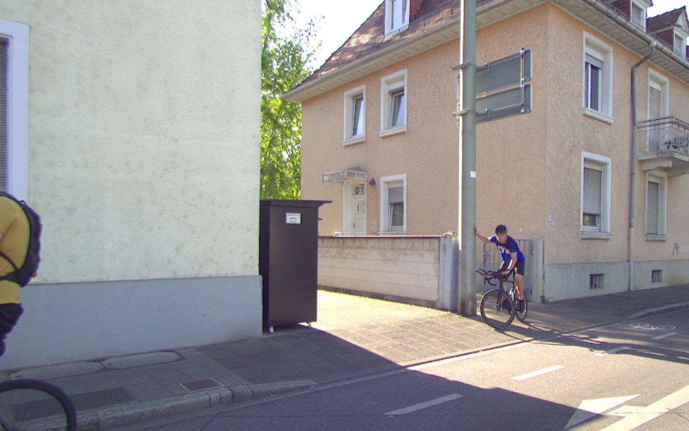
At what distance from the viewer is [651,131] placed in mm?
15036

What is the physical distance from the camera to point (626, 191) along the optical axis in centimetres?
1428

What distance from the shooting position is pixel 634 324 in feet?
29.6

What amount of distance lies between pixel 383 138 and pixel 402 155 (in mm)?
1180

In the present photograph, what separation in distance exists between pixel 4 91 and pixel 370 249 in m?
7.74

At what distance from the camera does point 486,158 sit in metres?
13.3

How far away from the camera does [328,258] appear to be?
13347 millimetres

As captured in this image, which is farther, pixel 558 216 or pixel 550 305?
pixel 558 216

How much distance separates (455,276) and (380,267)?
226 centimetres

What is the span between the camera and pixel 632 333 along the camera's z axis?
26.3 feet

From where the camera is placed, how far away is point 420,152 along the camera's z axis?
1543 cm

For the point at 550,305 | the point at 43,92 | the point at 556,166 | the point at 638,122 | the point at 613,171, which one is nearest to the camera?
the point at 43,92

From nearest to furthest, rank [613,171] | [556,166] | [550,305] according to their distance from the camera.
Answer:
[550,305] < [556,166] < [613,171]

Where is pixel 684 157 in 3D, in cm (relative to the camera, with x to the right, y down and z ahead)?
(1082, -178, 1502)

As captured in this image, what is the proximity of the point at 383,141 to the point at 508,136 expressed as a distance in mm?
5125

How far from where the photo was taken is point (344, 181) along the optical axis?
18758 millimetres

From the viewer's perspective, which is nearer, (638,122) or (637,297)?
(637,297)

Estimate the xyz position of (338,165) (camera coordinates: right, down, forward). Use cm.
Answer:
(-20, -182, 1914)

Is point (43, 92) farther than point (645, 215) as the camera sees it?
No

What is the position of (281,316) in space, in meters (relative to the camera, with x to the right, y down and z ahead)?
(-0.95, 1.48, 7.55)

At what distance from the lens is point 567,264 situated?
40.0 feet

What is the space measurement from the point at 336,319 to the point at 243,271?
6.72 ft

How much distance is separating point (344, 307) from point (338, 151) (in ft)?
33.2
